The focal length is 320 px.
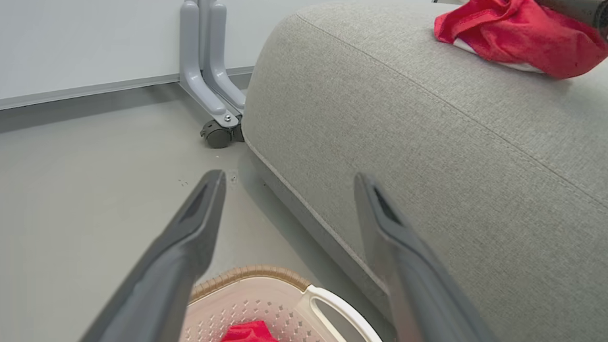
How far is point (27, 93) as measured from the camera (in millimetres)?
518

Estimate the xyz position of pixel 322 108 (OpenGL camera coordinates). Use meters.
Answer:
(0.022, 0.076, -0.389)

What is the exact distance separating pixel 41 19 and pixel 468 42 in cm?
62.3

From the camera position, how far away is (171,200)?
0.534 metres

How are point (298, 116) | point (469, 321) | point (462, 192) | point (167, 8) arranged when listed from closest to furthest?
point (469, 321)
point (462, 192)
point (298, 116)
point (167, 8)

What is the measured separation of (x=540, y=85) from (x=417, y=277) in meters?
0.359

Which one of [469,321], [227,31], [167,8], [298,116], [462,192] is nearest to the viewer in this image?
[469,321]

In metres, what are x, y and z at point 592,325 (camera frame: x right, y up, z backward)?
(0.223, -0.119, -0.255)

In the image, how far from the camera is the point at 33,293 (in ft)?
1.221

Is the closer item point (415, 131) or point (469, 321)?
point (469, 321)

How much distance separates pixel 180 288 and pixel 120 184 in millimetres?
545

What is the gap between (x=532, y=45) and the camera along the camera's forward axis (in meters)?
0.325

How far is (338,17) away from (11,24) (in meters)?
0.501

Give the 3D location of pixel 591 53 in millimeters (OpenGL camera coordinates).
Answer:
(277, 114, -316)

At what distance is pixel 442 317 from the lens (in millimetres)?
65

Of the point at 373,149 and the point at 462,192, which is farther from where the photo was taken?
the point at 373,149

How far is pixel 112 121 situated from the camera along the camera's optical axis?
64.1 centimetres

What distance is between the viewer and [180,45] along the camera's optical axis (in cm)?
66.6

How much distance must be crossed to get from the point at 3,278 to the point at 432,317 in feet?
1.716

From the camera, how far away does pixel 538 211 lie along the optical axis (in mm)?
270

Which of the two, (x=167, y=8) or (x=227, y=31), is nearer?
(x=167, y=8)

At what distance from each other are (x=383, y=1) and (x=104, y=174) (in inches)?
21.20

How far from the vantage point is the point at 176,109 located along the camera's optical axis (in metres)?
0.730
